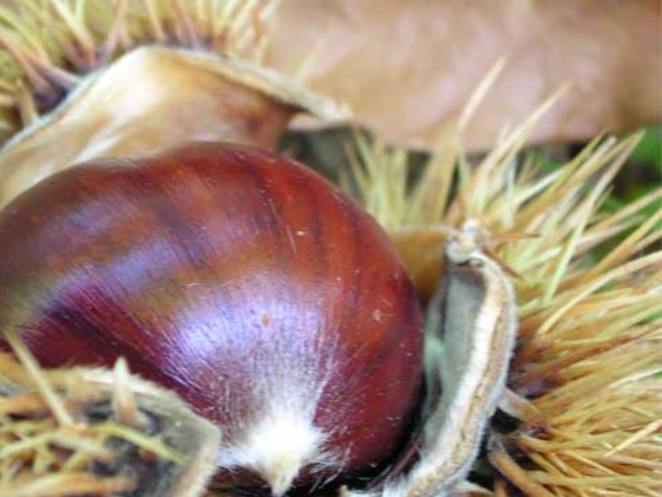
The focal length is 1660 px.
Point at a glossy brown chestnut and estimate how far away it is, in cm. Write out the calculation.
Position in the image: (218, 301)
Endpoints: (2, 213), (417, 388)
Size in pixels = √((417 - 2)² + (388 - 213)²) = 450 px
Real size ≈ 2.8 cm
Distance from the camera = focal length × real size / size in pixels = 1660 × 2.8 / 450 = 10.3 cm
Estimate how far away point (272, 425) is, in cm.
10.1
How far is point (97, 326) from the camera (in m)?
0.101
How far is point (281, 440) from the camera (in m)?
0.101
